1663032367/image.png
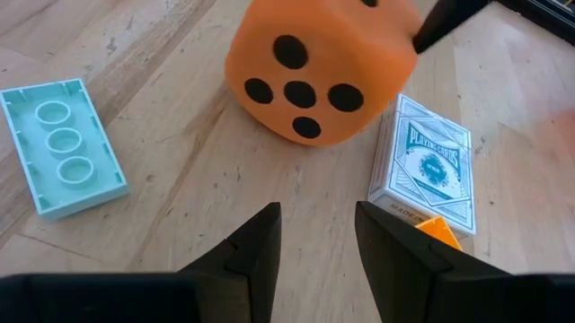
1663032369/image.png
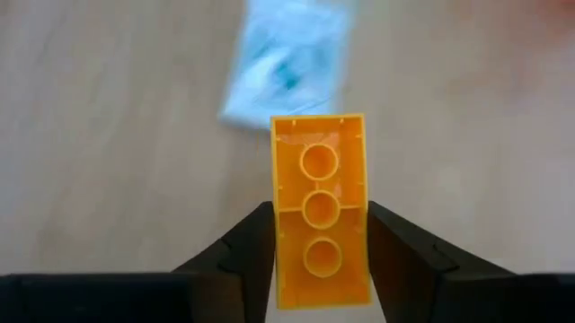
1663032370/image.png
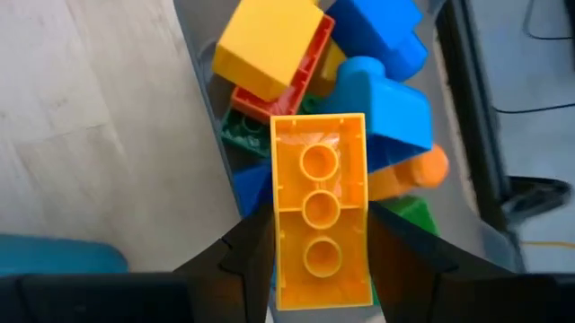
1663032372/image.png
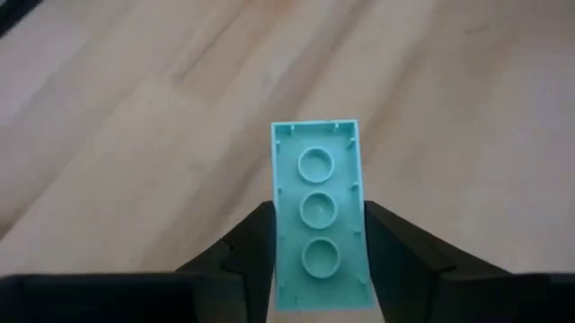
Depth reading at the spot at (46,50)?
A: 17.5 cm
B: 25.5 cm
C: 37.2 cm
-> A
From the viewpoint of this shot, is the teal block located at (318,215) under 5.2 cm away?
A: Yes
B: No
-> B
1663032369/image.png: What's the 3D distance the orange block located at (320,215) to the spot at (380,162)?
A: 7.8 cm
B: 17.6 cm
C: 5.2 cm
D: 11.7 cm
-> D
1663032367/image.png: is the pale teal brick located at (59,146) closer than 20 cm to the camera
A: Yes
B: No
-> A
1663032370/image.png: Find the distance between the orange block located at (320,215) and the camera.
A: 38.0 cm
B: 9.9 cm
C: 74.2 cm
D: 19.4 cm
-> B
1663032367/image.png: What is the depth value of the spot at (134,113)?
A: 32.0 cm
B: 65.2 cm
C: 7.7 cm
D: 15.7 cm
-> D
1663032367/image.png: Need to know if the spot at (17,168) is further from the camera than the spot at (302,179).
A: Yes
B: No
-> B
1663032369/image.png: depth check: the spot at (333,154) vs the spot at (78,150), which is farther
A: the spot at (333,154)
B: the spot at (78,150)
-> B
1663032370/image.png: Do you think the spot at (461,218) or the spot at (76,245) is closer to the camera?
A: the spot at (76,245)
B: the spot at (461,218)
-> A
